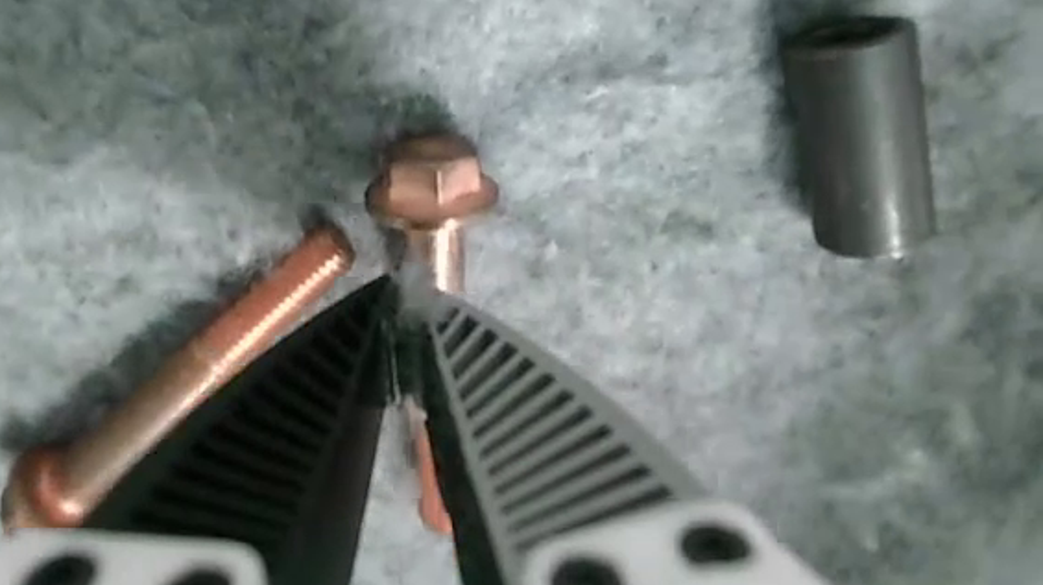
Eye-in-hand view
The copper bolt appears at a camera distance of 5 inches.
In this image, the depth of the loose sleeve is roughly 5 inches.
